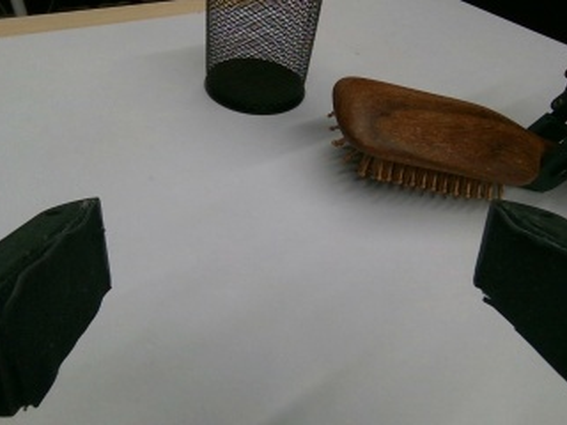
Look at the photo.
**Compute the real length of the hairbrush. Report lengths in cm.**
12.8

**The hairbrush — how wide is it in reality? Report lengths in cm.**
6.1

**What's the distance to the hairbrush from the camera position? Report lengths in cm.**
22.5

